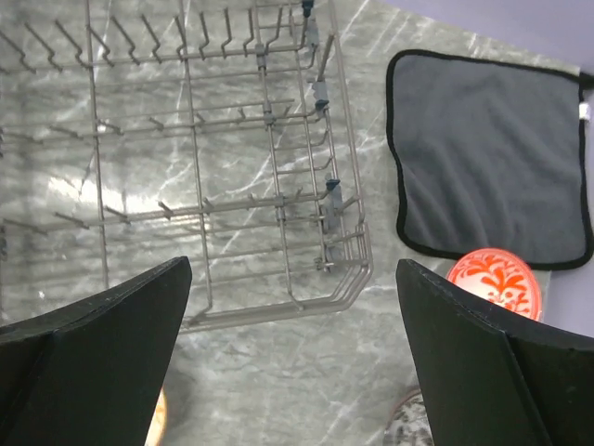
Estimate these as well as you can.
<question>Less than 100 centimetres from the camera: is that where the spot at (458, 230) is? Yes or no?</question>
<answer>Yes</answer>
<question>Less than 100 centimetres from the camera: is that where the spot at (224, 217) is? Yes or no?</question>
<answer>Yes</answer>
<question>Less than 30 centimetres from the camera: is that where the spot at (96, 126) is? Yes or no?</question>
<answer>No</answer>
<question>Less than 90 centimetres from the camera: is that where the spot at (222, 253) is? Yes or no?</question>
<answer>Yes</answer>
<question>Less than 20 centimetres from the camera: is that where the spot at (451, 104) is? Yes or no?</question>
<answer>No</answer>
<question>Less than 20 centimetres from the camera: is that where the spot at (281, 109) is? Yes or no?</question>
<answer>No</answer>
